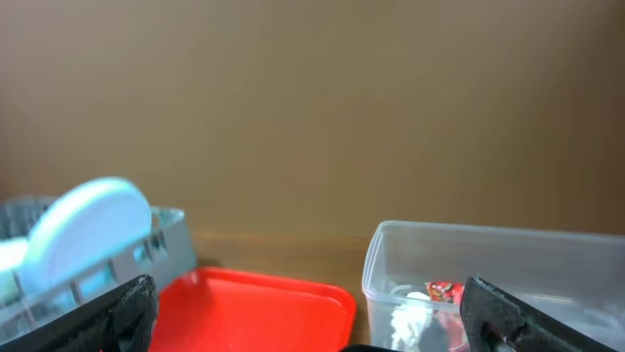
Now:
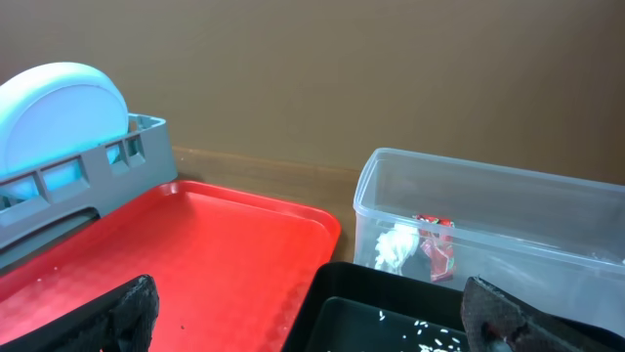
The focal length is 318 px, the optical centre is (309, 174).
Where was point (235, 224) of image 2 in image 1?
[255, 309]
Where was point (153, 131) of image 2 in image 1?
[174, 226]
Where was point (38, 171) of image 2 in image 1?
[75, 281]
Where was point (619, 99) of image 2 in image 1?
[604, 147]
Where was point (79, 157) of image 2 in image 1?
[110, 262]
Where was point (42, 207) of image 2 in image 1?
hidden
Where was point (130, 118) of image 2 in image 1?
[153, 216]
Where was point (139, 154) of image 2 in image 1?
[161, 247]
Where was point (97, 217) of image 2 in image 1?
hidden
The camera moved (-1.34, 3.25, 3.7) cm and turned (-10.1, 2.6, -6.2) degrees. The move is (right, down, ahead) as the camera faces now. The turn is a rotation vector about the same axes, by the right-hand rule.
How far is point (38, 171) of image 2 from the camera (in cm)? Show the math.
Same point in image 1: (75, 281)
Lens distortion: small
Corrected for the turn = (75, 281) rotated by (10.1, -2.6, 6.2) degrees = (54, 198)
Shift in y = 198 - 171 = 27 px
Pixels from centre = 198 - 174 = 24 px
Depth = (focal length * move down - pixels from centre * move ahead) / shift = (318 * 3.25 - 24 * 3.7) / 27 = (1033.5 - 88.8) / 27 = 944.7 / 27 = 35.0 cm
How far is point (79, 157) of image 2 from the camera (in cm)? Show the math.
Same point in image 1: (110, 262)
Lens distortion: small
Corrected for the turn = (110, 262) rotated by (10.1, -2.6, 6.2) degrees = (90, 183)
Shift in y = 183 - 157 = 26 px
Pixels from centre = 183 - 174 = 9 px
Depth = (focal length * move down - pixels from centre * move ahead) / shift = (318 * 3.25 - 9 * 3.7) / 26 = (1033.5 - 33.3) / 26 = 1000.2 / 26 = 38.5 cm
